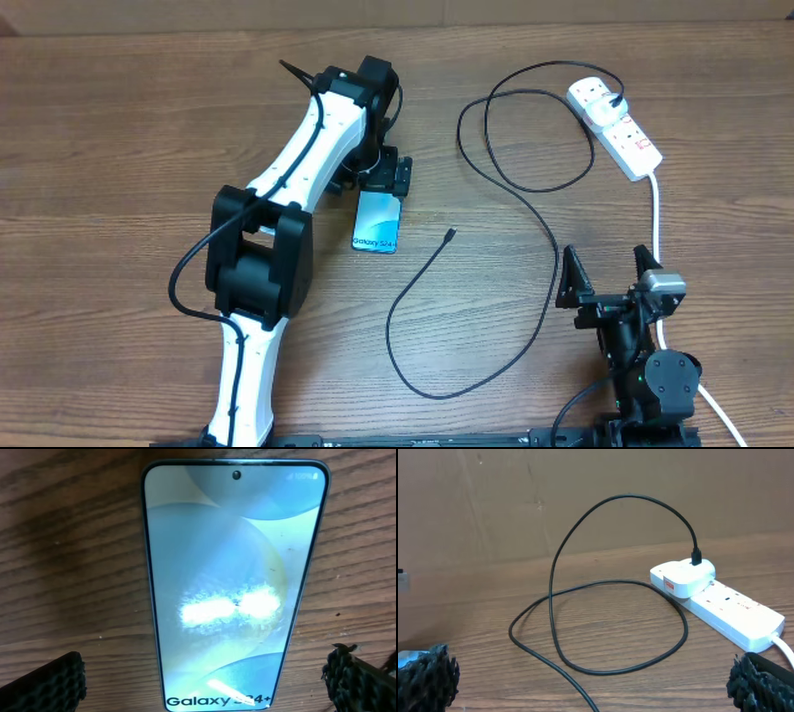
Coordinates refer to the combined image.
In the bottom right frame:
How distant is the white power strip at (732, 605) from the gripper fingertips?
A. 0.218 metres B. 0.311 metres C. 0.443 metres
B
